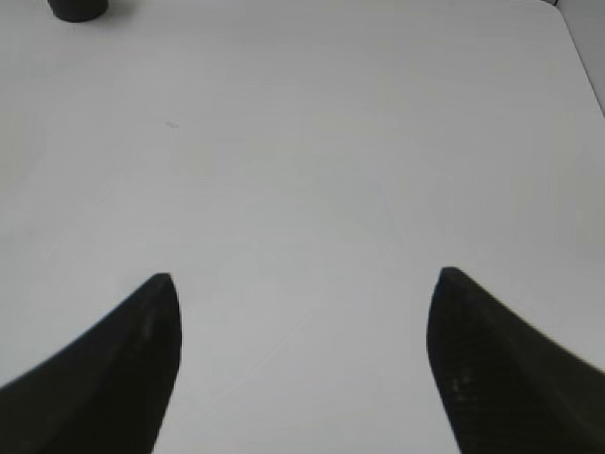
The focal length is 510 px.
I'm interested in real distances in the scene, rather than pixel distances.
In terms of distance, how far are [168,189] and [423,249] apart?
0.200 m

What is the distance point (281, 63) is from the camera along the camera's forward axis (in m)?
0.488

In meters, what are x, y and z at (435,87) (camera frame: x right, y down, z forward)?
(0.128, -0.134, 0.481)

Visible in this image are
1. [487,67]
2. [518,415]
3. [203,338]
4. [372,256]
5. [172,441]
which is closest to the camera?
[518,415]

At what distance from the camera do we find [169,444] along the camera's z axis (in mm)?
295

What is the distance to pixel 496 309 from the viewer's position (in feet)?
0.326

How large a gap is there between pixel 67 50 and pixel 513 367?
50.7cm

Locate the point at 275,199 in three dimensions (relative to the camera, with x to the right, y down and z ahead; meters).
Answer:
(-0.021, -0.022, 0.395)

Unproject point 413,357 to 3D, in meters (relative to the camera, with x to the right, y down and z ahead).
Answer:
(0.072, 0.084, 0.331)

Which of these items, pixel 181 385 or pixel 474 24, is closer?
pixel 181 385

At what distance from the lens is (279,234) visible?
14.86 inches

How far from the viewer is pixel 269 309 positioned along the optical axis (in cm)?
34.4

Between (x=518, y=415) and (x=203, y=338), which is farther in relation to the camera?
(x=203, y=338)

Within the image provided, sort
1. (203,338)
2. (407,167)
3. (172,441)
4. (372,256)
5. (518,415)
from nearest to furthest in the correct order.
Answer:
(518,415), (172,441), (203,338), (372,256), (407,167)

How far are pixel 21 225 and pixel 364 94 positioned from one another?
303mm

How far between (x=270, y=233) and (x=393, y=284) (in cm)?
9.7

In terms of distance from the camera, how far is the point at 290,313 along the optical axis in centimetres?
34.2

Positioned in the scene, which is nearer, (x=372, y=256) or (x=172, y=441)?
(x=172, y=441)

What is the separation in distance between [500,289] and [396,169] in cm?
12.5

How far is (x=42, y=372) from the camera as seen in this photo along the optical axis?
0.079 metres

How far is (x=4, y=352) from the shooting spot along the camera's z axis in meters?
0.319

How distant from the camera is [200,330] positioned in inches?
13.11

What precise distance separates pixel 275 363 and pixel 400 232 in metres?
0.137
